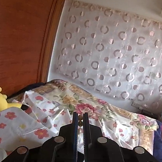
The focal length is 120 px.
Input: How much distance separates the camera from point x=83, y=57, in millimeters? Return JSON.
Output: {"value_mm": 2121}
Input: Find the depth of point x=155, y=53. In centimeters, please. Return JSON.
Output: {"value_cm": 162.3}
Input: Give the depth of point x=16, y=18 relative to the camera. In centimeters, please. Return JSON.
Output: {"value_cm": 79.0}
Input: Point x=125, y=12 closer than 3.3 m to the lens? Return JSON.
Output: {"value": true}
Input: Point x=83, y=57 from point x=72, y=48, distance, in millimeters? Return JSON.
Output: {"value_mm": 280}
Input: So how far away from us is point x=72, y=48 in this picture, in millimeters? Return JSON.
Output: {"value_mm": 2158}
